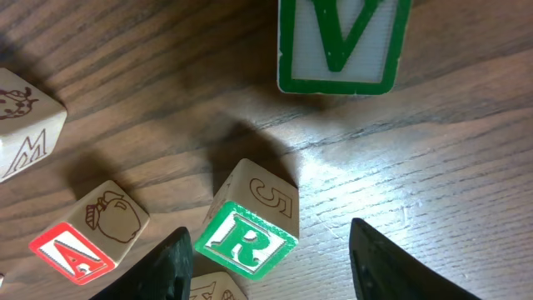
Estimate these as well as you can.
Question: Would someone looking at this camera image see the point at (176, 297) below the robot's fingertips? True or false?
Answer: True.

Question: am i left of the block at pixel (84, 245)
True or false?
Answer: False.

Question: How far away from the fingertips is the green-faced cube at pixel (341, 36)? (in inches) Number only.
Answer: 2.8

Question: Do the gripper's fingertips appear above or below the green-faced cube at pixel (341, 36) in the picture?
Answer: Below.

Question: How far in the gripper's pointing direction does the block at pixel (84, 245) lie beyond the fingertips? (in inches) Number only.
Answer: 0.4

